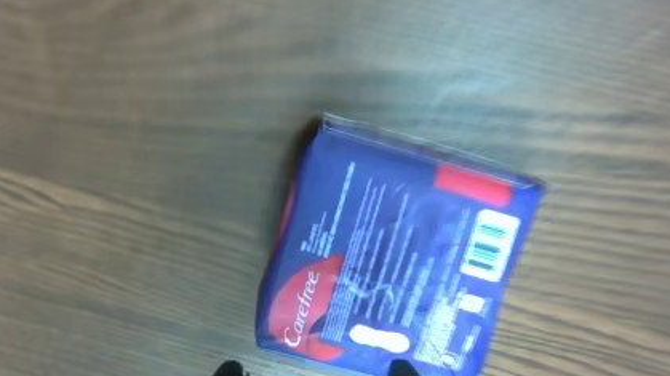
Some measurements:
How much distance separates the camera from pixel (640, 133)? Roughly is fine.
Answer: 305 millimetres
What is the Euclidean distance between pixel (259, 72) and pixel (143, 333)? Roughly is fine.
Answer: 182 millimetres
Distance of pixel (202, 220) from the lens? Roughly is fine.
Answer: 316 millimetres
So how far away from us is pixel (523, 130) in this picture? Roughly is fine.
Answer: 306 millimetres
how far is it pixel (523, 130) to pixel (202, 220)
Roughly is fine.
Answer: 198 millimetres
